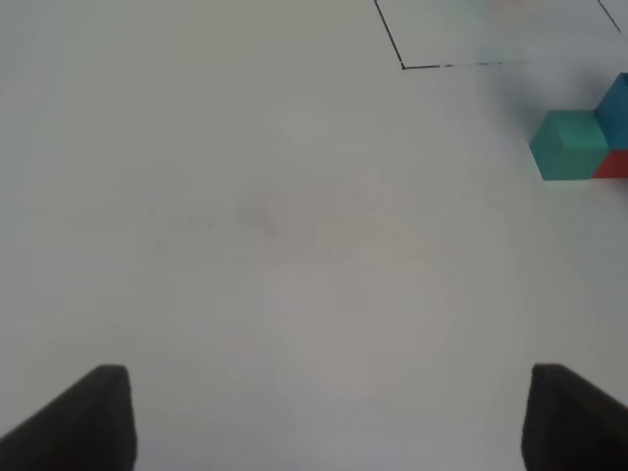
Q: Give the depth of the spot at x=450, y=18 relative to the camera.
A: approximately 59.5 cm
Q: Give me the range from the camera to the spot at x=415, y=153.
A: approximately 48.3 cm
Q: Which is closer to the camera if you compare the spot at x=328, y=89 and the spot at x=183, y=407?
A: the spot at x=183, y=407
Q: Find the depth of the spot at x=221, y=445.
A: approximately 33.2 cm
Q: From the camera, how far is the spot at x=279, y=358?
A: approximately 36.7 cm
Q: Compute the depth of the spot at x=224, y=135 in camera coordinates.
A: approximately 47.3 cm
